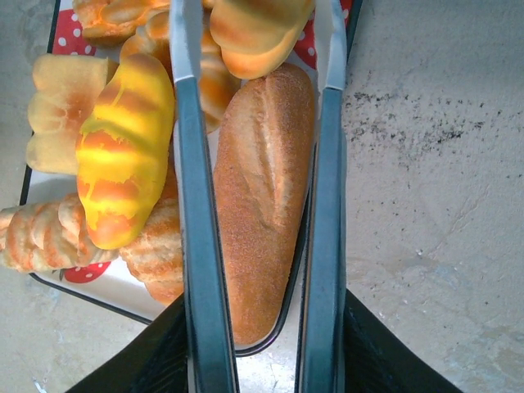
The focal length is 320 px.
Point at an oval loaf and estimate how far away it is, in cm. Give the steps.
Position in the image: (262, 197)
Endpoints: (239, 345), (275, 71)
Apparent size = sqrt((275 - 239)^2 + (345 - 71)^2) = 276 px
True size: about 18.8 cm
Distance from the camera = focal length * true size / apparent size = 320 * 18.8 / 276 = 21.8 cm
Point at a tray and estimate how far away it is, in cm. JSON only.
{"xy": [107, 282], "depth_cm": 28.7}
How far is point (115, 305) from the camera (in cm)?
27.3
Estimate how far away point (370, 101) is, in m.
0.233
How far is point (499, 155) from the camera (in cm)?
21.2
